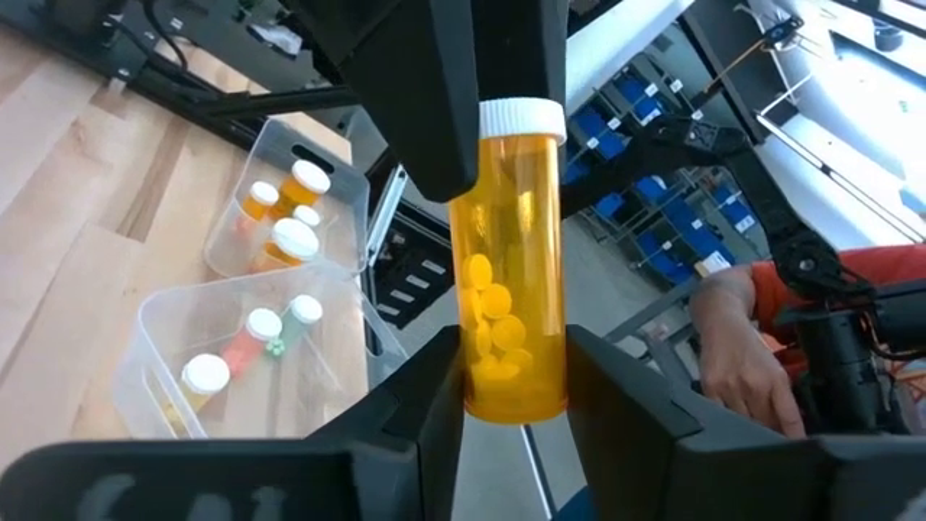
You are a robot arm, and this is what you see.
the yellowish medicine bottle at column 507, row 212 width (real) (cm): 2.2
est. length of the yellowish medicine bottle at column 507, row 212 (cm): 6.6
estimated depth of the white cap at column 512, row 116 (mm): 92
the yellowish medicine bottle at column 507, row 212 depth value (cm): 9.6
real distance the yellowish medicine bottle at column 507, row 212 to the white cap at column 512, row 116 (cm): 1.9
